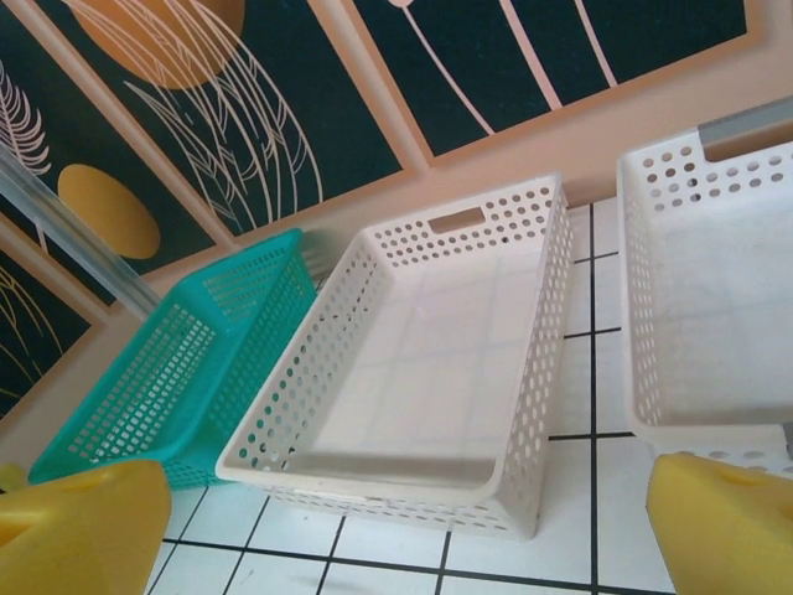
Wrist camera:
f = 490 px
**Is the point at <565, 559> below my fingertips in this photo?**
yes

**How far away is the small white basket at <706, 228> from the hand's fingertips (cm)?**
43.8

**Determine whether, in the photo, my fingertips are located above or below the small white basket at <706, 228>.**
below

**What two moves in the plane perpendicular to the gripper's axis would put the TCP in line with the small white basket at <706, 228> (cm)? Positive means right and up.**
[26.8, -5.9]

